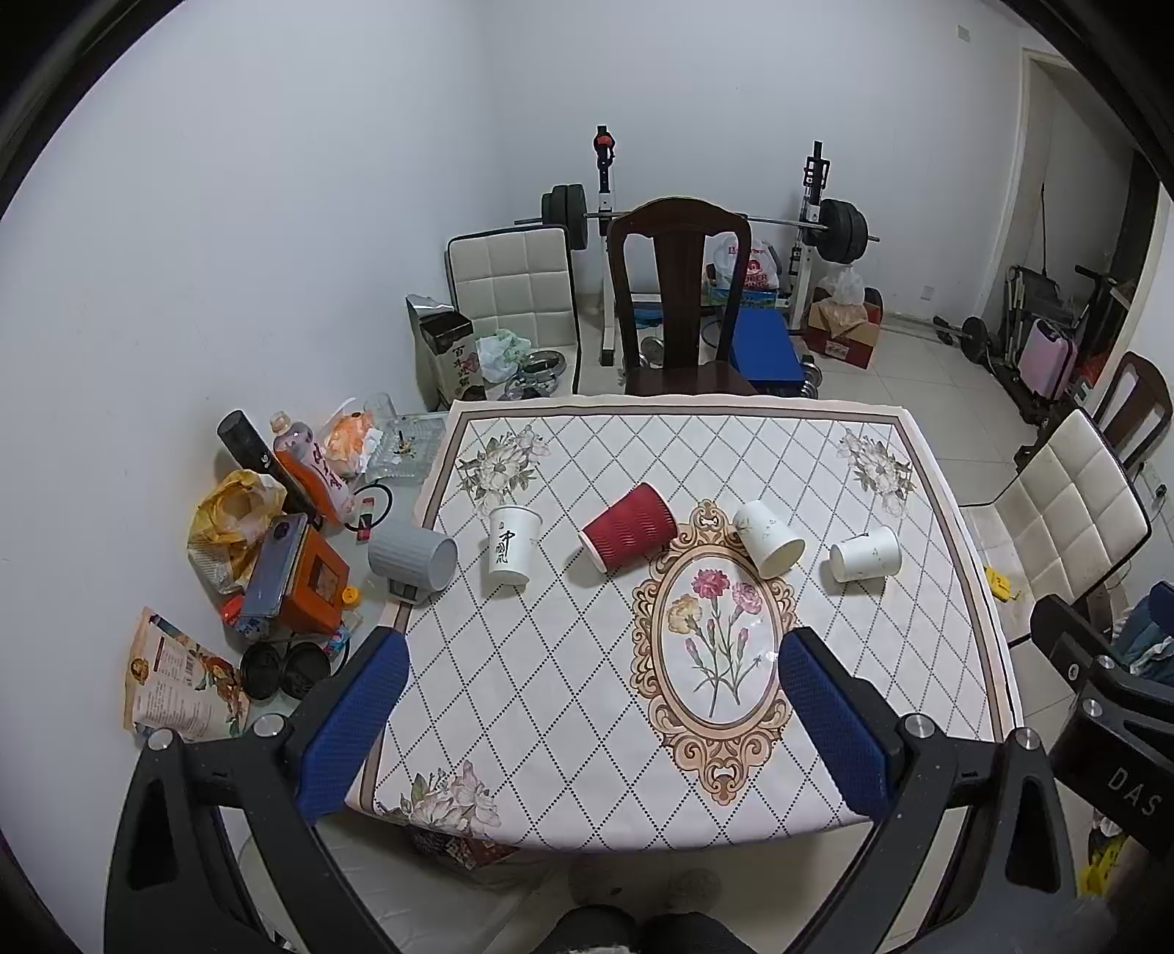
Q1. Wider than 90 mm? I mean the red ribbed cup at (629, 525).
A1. yes

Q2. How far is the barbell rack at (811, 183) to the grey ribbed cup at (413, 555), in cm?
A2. distance from the barbell rack at (811, 183) to the grey ribbed cup at (413, 555) is roughly 220.0 cm

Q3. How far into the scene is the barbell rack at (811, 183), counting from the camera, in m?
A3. Looking through the camera, the barbell rack at (811, 183) is about 1.523 m away.

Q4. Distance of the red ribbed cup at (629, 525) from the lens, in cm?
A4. The z-distance from the camera to the red ribbed cup at (629, 525) is 55.0 cm.

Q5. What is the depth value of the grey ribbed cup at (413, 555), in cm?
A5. Seen from the camera, the grey ribbed cup at (413, 555) lies at a depth of 53.8 cm.

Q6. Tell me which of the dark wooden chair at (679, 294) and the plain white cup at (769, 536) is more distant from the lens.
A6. Of the dark wooden chair at (679, 294) and the plain white cup at (769, 536), the more distant from the viewpoint is the dark wooden chair.

